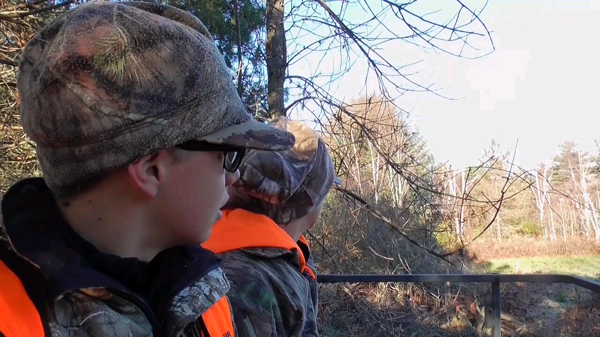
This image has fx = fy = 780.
(1) Is it the black eyeglasses seen at (x=225, y=149) or the boy wearing camouflage cap seen at (x=274, y=236) that's closer to the camera?
Solution: the black eyeglasses
(2) Can I get the width of the camouflage baseball cap seen at (x=285, y=177)? I need it in centimeters.
Solution: 20 cm
(3) Give me the range from the camera to the camouflage baseball cap seen at (x=285, y=177). I need it in centimeters.
Solution: 159 cm
(4) distance camera the camouflage jacket seen at (x=266, y=276)
I need it in centimeters.
Solution: 147 cm
